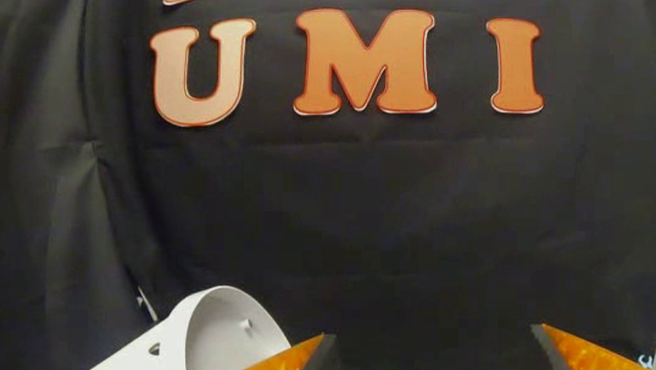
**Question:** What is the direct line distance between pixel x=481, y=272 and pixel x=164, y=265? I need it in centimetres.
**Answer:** 101.7 cm

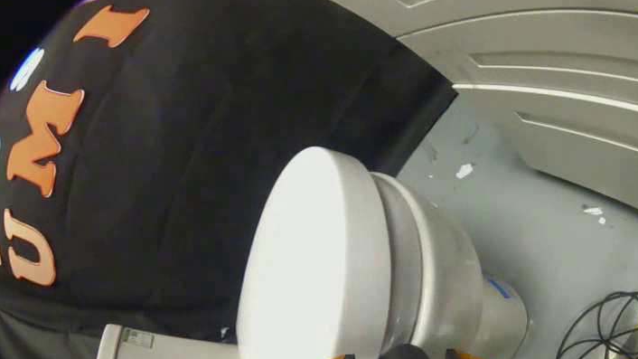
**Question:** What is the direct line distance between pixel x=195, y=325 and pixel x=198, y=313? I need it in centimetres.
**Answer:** 9.8 cm

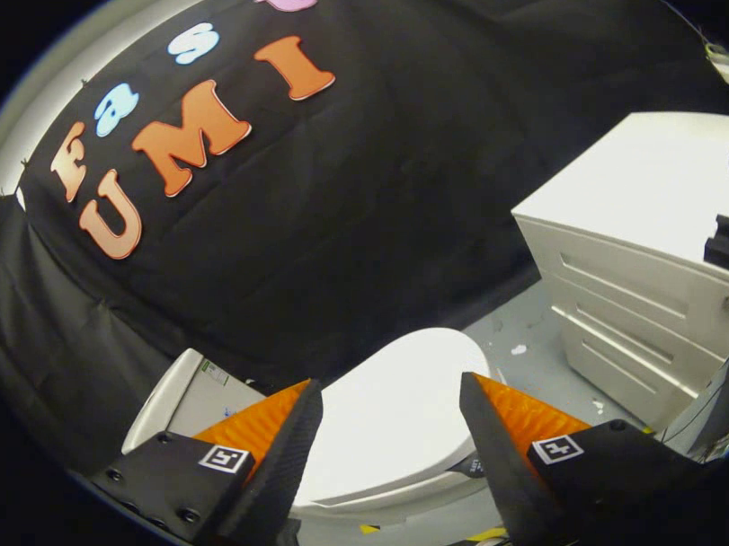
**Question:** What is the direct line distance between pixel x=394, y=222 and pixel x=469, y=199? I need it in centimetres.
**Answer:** 32.7 cm

